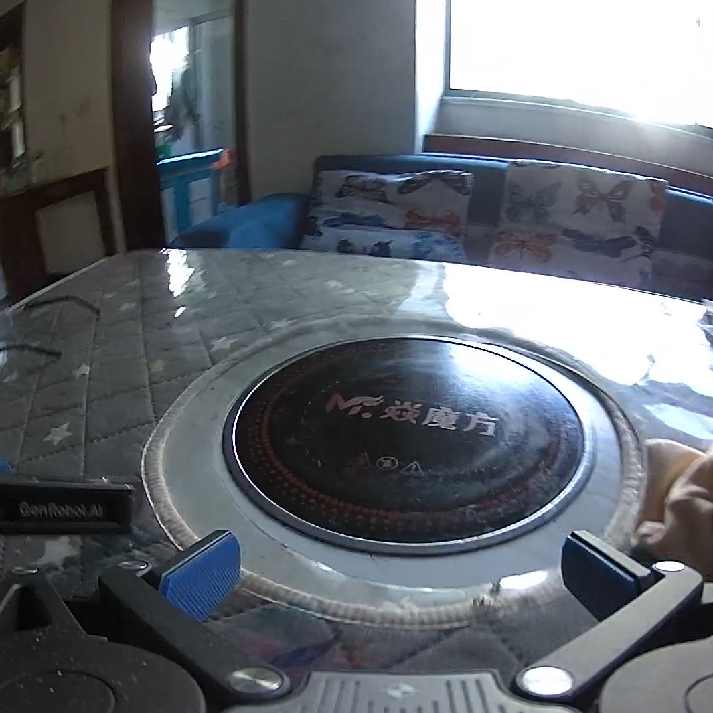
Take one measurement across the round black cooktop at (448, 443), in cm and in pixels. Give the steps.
Actual size ≈ 22.3 cm
Edges: (225, 455), (584, 436)
Size in the image = sqrt((584 - 225)^2 + (455 - 436)^2) = 360 px
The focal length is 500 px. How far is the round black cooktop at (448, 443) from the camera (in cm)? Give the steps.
Distance from the camera = focal length * actual size / size in the image = 500 * 22.3 / 360 = 31.0 cm
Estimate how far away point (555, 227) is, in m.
1.636
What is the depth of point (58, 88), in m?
1.865
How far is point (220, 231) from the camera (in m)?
1.373
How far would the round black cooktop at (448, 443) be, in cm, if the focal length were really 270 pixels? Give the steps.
Distance from the camera = focal length * actual size / size in the image = 270 * 22.3 / 360 = 16.7 cm
